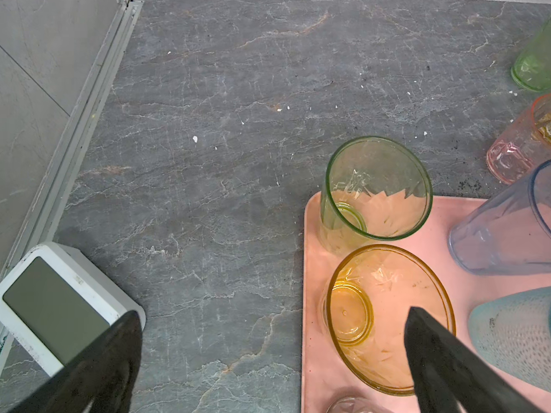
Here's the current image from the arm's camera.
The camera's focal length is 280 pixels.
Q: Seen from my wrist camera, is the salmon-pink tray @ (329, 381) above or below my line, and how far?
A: 0.221 m down.
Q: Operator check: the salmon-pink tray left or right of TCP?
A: Right.
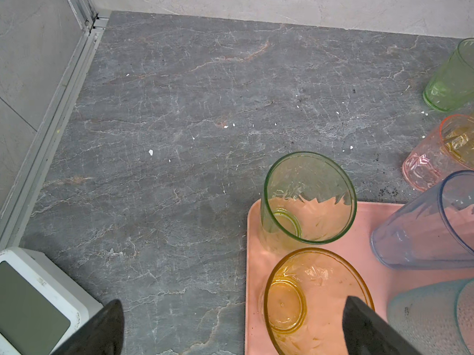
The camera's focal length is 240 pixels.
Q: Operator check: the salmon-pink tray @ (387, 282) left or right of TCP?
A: Right.
